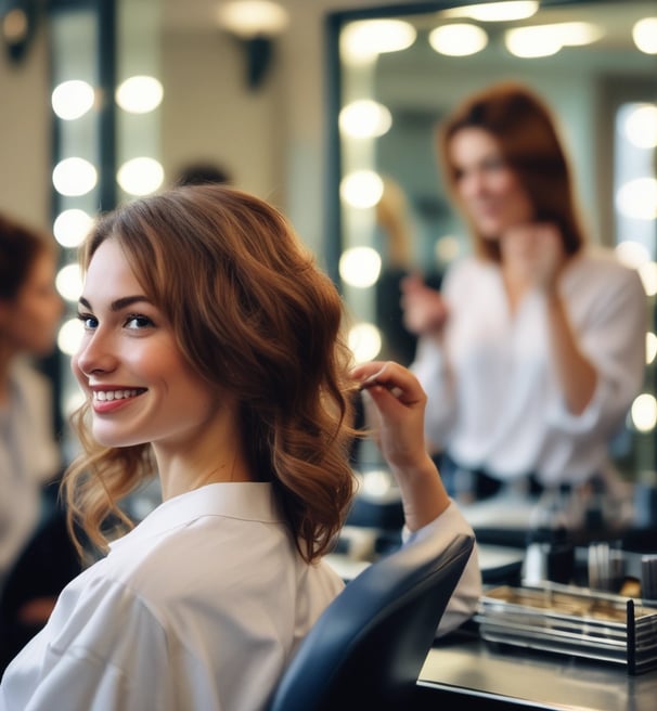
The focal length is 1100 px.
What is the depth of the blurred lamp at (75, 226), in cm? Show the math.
Endpoints: (53, 225), (92, 225)
Real size ≈ 11.5 cm
Apparent size = 92 - 53 = 39 px
Depth = focal length * real size / apparent size = 1100 * 11.5 / 39 = 324.4 cm
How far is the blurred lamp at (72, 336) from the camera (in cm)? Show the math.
Endpoints: (76, 317), (64, 354)
Real size ≈ 11.2 cm
Apparent size = sqrt((76 - 64)^2 + (354 - 317)^2) = 39 px
Depth = focal length * real size / apparent size = 1100 * 11.2 / 39 = 315.9 cm
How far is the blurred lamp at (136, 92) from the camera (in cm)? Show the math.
Endpoints: (115, 94), (163, 94)
Real size ≈ 14.5 cm
Apparent size = 163 - 115 = 48 px
Depth = focal length * real size / apparent size = 1100 * 14.5 / 48 = 332.3 cm
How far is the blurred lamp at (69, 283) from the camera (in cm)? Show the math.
Endpoints: (69, 263), (69, 302)
Real size ≈ 11.1 cm
Apparent size = 302 - 263 = 39 px
Depth = focal length * real size / apparent size = 1100 * 11.1 / 39 = 313.1 cm
